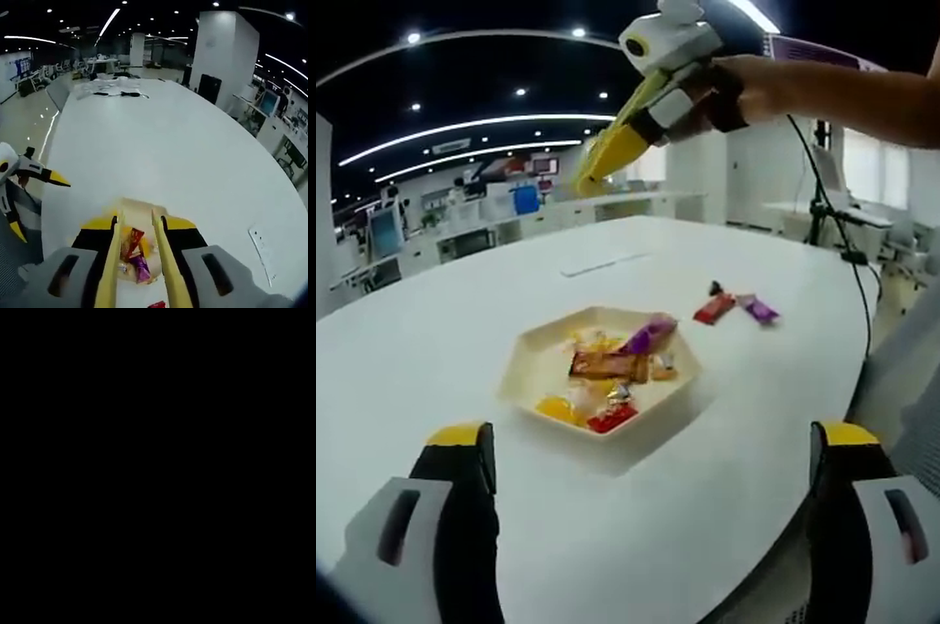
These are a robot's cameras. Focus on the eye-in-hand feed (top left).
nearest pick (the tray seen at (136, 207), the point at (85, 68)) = the tray seen at (136, 207)
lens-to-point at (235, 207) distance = 0.371 meters
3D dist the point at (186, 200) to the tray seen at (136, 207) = 0.150 meters
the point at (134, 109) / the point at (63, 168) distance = 0.521 meters
